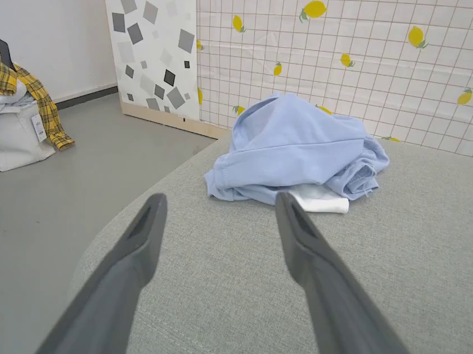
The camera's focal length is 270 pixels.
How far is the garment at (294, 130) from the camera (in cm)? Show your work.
Physical span ≈ 10.4 cm
Edges: (292, 95), (297, 184)
Span in the image = √((297 − 292)² + (184 − 95)²) = 89 px
Depth = focal length × physical span ÷ span in the image = 270 × 10.4 ÷ 89 = 31.6 cm
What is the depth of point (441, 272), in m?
0.254
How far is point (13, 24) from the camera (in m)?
1.348
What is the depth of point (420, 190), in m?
0.356
